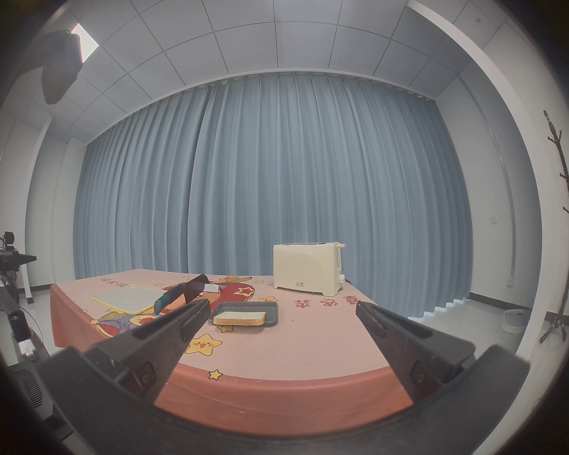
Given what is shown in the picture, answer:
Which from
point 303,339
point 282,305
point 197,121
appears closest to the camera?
point 303,339

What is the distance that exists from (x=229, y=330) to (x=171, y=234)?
1.071 m

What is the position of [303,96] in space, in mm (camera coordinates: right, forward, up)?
(164, 1102, 1155)

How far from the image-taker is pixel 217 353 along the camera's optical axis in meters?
0.192

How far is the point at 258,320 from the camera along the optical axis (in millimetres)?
256

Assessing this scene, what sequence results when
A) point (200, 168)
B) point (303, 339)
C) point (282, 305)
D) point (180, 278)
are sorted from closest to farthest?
point (303, 339), point (282, 305), point (180, 278), point (200, 168)

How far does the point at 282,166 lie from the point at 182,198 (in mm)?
786

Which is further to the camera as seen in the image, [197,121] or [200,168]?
[197,121]

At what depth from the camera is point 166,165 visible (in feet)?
3.604

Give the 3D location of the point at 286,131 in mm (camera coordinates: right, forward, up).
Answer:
(13, 1046, 718)

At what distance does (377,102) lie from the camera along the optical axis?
1.124 m

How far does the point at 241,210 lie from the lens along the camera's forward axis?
1.017 m

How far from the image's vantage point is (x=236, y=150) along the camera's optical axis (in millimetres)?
1052

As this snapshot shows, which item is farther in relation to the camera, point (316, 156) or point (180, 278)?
point (316, 156)

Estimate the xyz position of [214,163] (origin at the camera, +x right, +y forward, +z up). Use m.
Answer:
(-0.514, 1.012, 0.468)

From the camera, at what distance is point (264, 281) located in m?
0.613

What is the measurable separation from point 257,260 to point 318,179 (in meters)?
0.696

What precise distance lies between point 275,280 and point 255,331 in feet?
0.855

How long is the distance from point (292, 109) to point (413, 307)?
207.7 centimetres

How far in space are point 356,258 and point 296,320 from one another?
37.07 inches

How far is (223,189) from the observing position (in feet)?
3.325

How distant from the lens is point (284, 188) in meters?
1.012
